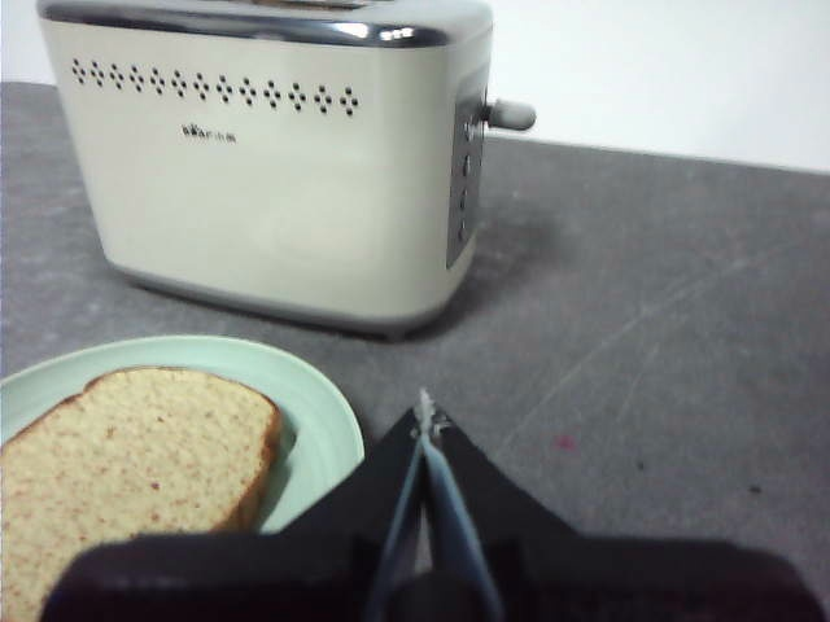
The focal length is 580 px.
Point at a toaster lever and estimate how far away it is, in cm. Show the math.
Location: (509, 115)
Edges: (485, 112), (536, 119)
Apparent size = √((536 − 485)² + (119 − 112)²) = 51 px
Real size ≈ 3.1 cm
Distance = focal length × real size / apparent size = 580 × 3.1 / 51 = 35.3 cm
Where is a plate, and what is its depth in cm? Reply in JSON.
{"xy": [327, 432], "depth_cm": 28.2}
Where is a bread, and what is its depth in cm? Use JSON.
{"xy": [118, 454], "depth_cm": 25.3}
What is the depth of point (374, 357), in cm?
35.4
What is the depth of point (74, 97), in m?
0.329
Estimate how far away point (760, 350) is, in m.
0.371
